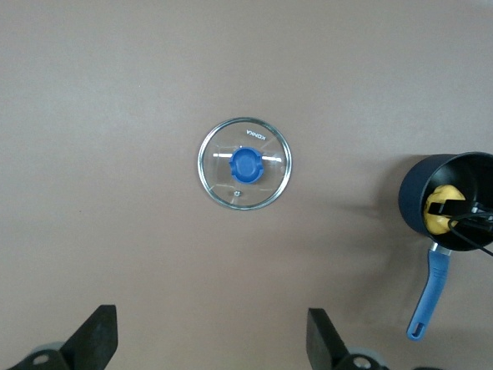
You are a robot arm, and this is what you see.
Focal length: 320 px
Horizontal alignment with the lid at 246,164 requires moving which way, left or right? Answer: right
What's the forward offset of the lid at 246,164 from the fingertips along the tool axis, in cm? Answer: 39.1
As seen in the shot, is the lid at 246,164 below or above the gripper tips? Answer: above
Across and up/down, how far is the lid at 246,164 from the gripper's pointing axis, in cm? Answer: 3.3 right / 9.5 up
